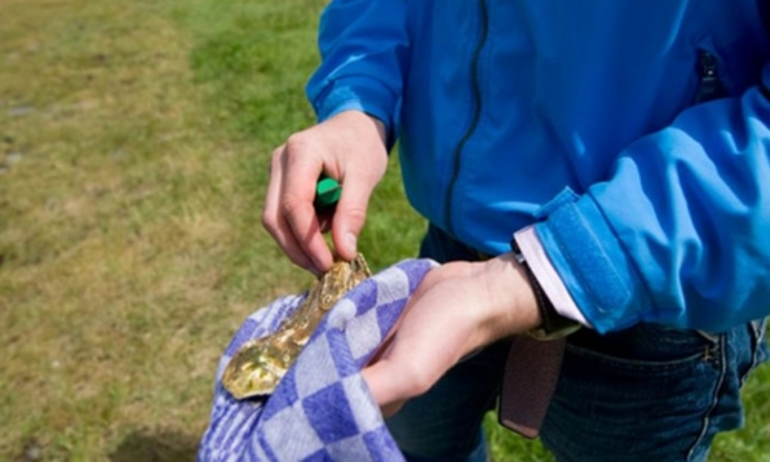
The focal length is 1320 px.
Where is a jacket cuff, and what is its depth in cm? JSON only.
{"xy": [592, 262], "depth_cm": 90.6}
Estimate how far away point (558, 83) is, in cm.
103.4
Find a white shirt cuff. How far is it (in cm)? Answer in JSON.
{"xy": [547, 274], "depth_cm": 92.4}
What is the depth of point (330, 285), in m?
1.063
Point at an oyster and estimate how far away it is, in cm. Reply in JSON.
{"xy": [290, 333], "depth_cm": 104.0}
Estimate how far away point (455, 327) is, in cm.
89.4
